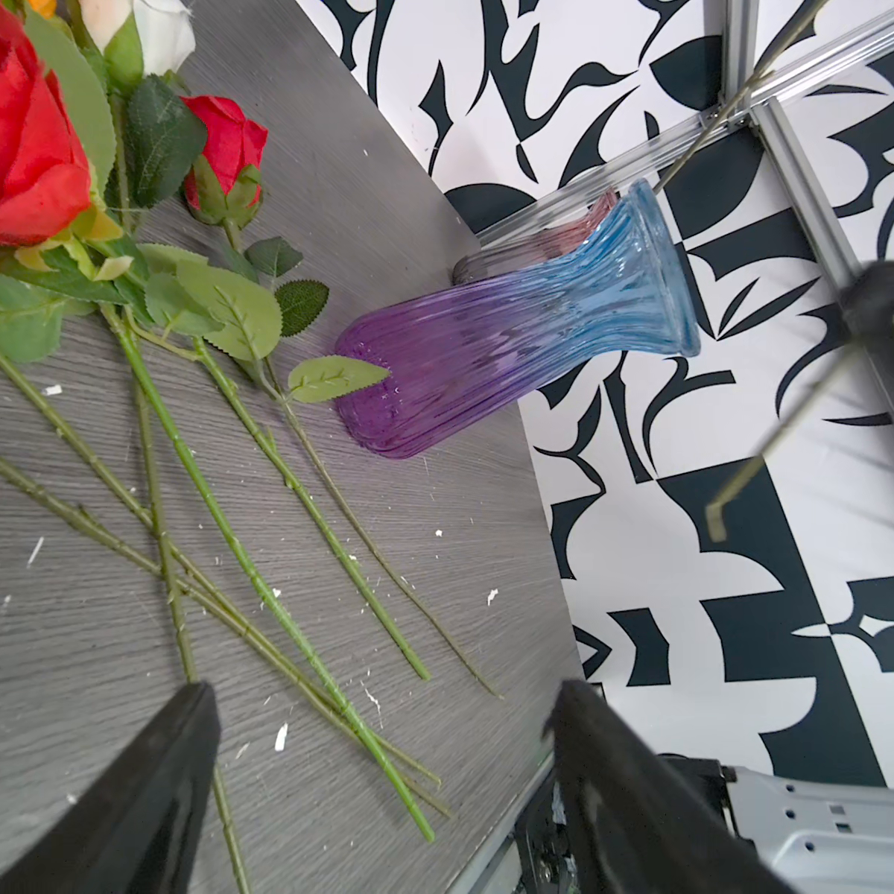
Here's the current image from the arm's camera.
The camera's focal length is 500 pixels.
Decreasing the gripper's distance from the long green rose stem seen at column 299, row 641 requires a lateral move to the left.
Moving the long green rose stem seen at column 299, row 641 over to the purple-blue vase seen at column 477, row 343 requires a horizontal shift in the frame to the right.
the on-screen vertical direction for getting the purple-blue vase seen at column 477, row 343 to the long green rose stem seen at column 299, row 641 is down
